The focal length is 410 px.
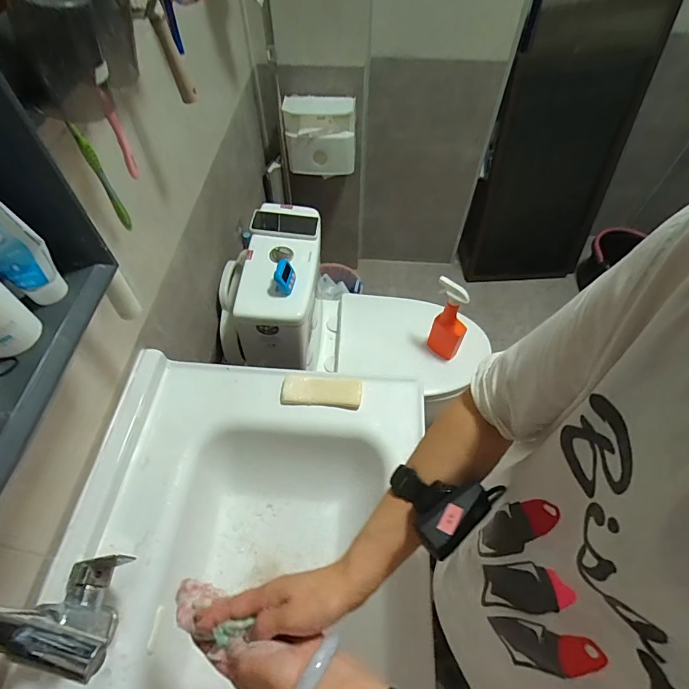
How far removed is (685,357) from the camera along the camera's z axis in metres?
0.220

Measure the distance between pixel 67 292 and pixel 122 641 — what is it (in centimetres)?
45.2

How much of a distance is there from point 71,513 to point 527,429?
1.953 ft

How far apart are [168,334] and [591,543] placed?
818mm

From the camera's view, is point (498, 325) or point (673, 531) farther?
point (498, 325)

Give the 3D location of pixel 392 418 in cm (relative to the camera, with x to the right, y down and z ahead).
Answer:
(8.2, 12.8, 70.0)

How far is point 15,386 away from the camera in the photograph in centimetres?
34.6

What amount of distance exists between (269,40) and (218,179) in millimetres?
399

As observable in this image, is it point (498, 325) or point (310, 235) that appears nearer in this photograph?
point (310, 235)

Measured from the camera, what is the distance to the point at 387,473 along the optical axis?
0.669 meters

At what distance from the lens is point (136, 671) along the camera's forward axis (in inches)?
20.08

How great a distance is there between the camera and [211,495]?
711 mm

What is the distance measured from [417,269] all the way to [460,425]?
5.677 ft

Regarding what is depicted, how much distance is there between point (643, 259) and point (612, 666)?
25.0 centimetres

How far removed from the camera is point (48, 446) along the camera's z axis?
52.5cm

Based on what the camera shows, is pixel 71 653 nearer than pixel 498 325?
Yes

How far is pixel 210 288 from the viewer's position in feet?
3.335

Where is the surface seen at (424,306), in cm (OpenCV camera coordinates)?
(25.1, -11.7, 130.0)

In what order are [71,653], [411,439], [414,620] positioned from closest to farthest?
[71,653]
[414,620]
[411,439]

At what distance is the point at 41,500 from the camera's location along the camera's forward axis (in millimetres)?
509

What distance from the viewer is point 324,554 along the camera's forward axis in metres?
0.691

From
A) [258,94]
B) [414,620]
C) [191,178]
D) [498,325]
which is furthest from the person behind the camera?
[498,325]

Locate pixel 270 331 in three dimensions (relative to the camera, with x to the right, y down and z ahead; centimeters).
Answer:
(-16.3, -2.8, 90.6)
